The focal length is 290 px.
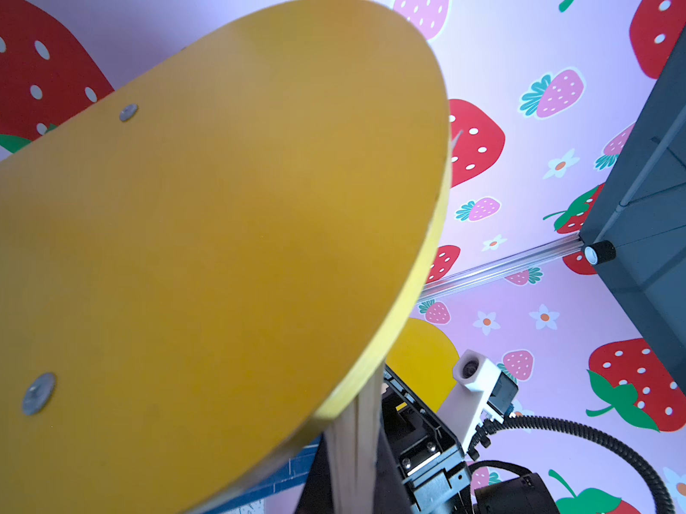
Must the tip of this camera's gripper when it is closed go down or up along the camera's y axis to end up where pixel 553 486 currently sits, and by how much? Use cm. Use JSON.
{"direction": "down", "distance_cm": 37.8}

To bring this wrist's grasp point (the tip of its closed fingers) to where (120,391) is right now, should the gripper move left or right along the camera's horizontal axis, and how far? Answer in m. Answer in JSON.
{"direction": "left", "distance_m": 0.059}

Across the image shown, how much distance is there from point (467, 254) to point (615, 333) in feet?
1.171

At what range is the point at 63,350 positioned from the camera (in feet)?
0.292

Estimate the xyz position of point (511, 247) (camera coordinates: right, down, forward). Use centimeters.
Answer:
(44.1, -2.2, 73.4)

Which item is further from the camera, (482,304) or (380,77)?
(482,304)

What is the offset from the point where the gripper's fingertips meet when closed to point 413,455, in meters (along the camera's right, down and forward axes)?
(0.048, 0.078, 0.106)

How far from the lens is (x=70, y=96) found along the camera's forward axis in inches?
13.36

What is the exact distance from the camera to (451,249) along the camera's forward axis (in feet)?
2.302

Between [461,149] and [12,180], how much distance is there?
0.504 metres

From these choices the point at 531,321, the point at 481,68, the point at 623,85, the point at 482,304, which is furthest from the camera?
the point at 482,304

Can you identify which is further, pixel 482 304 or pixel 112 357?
pixel 482 304

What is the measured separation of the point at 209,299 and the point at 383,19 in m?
0.105

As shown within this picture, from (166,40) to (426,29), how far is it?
0.925 ft

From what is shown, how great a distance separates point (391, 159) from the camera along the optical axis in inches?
2.83

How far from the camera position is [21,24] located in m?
0.288

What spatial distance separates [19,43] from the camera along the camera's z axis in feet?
0.980

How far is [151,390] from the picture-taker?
69mm

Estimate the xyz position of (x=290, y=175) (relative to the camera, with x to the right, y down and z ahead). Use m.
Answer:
(-0.015, -0.021, 0.083)

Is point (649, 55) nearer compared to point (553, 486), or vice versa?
point (649, 55)

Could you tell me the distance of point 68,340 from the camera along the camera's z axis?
90 millimetres

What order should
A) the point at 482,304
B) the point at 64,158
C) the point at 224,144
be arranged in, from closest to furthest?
1. the point at 224,144
2. the point at 64,158
3. the point at 482,304

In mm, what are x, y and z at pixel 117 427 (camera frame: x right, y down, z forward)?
(-54, 38, 69)

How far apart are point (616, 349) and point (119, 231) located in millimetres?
875

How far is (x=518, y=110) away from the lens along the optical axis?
434 mm

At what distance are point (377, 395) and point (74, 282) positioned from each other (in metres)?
0.110

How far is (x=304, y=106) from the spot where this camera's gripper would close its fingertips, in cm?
10.2
